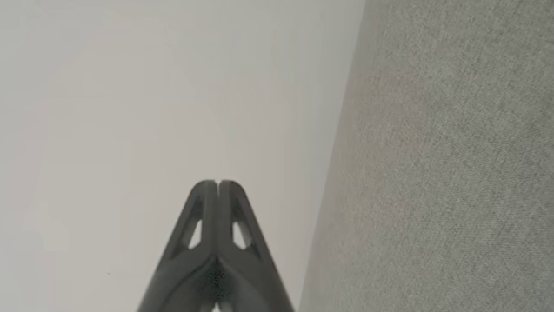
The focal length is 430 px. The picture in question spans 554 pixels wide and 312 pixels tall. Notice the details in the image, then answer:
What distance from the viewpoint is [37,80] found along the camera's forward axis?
1.721 feet

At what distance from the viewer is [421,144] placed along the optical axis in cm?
24.6

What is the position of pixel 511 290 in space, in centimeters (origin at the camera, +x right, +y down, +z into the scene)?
(9.3, 5.4, 18.4)

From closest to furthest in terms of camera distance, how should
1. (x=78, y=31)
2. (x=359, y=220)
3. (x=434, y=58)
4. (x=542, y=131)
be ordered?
(x=542, y=131), (x=434, y=58), (x=359, y=220), (x=78, y=31)

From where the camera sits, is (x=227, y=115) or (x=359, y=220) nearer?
(x=359, y=220)

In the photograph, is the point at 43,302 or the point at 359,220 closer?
the point at 359,220

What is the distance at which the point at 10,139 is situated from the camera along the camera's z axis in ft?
1.78

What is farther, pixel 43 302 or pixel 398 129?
pixel 43 302

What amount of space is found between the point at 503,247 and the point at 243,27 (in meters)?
0.46

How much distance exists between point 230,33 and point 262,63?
6.1cm

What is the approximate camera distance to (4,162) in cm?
55.5

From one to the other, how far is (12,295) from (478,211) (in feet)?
2.30

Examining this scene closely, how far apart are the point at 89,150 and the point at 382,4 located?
44.2cm

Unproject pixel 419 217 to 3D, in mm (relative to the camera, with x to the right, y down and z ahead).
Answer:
(77, 34, 247)

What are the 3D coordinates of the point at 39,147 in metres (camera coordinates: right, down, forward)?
(-0.330, -0.012, 0.558)

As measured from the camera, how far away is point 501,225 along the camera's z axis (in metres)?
0.19

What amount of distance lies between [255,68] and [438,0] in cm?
38.0

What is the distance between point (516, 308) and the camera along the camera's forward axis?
182 mm

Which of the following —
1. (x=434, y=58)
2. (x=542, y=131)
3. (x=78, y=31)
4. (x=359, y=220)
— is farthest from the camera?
(x=78, y=31)

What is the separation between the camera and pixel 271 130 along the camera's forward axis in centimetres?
64.0

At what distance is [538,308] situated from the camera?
0.17m

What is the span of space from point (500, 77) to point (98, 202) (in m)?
0.56

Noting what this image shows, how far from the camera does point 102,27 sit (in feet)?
1.74
